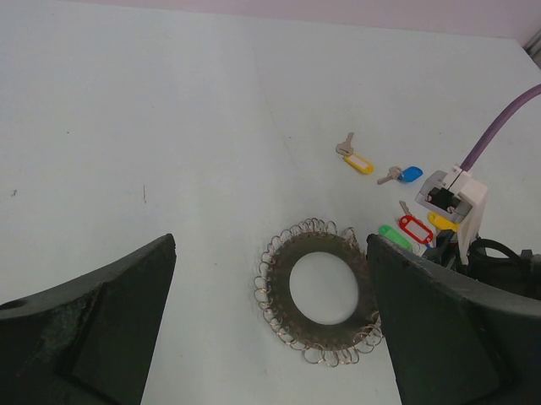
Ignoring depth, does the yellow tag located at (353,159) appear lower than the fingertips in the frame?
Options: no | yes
no
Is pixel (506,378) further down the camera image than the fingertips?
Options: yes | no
yes
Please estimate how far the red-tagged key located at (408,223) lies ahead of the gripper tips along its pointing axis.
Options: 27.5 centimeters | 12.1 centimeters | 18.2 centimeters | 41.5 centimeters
18.2 centimeters
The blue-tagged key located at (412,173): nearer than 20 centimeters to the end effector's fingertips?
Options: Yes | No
No
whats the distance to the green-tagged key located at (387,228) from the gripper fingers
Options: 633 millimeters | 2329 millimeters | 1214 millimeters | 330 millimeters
330 millimeters
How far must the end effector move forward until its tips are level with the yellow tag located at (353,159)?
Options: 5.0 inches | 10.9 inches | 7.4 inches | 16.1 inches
10.9 inches
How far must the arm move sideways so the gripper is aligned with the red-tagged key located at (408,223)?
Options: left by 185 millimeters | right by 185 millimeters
right by 185 millimeters
